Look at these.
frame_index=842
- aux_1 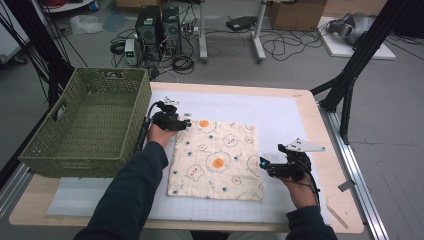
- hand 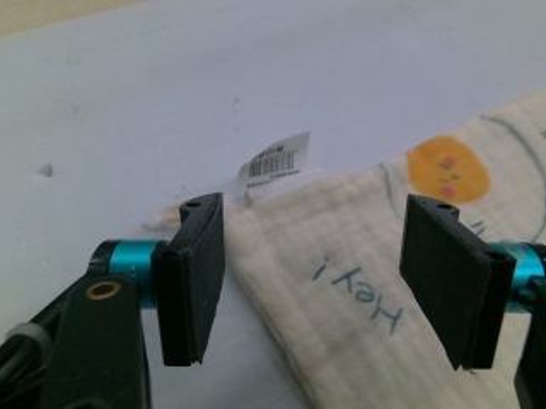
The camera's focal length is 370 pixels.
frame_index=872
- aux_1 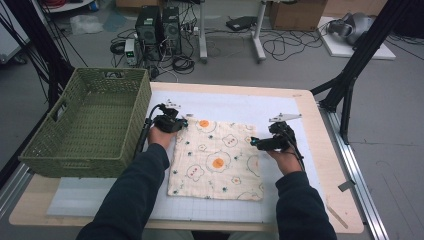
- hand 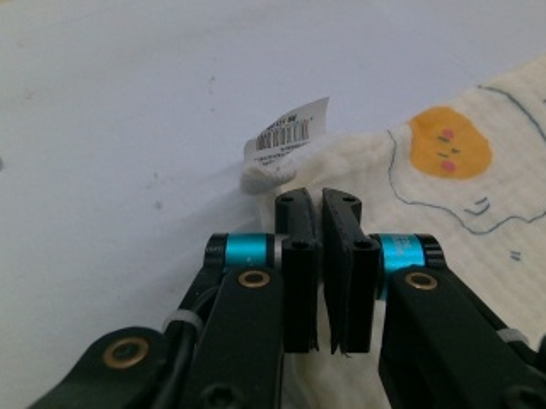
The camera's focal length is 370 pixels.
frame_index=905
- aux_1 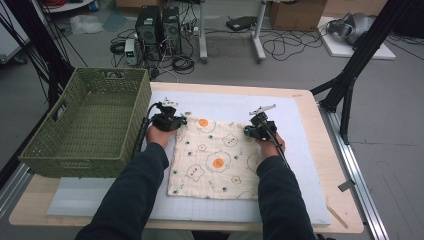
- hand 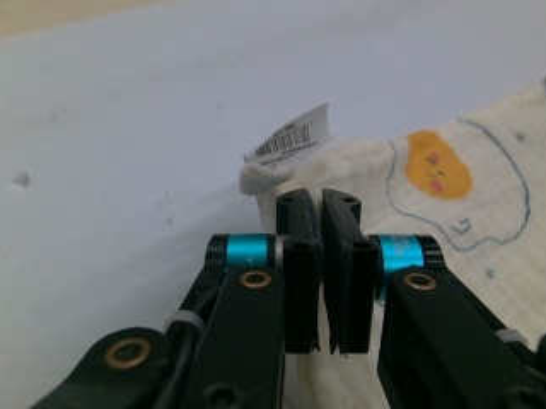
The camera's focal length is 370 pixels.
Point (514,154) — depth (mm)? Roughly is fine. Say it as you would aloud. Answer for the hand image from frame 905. one hundred seventy millimetres
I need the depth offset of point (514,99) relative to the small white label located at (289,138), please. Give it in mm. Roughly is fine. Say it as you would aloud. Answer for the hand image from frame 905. sixty millimetres
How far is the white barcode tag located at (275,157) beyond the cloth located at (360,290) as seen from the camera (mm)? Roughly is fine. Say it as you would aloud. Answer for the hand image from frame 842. twenty-four millimetres
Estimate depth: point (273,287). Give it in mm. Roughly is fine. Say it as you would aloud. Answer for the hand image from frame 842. one hundred twenty-five millimetres
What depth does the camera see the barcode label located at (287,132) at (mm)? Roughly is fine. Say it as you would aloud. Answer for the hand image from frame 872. one hundred twenty-three millimetres
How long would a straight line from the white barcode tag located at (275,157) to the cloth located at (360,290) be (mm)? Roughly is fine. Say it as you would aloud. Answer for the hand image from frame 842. sixty-one millimetres
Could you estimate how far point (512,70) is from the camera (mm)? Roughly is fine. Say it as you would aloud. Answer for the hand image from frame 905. two hundred six millimetres
